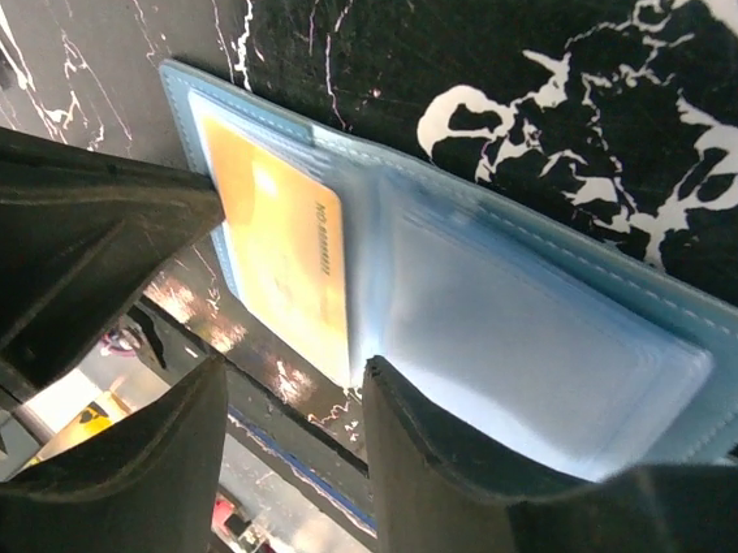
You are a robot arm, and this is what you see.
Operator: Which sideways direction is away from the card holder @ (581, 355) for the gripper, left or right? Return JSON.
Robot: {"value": "left"}
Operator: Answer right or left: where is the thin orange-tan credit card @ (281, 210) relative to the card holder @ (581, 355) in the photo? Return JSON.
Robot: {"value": "left"}
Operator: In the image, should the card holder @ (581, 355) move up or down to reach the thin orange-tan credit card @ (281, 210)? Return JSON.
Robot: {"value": "up"}
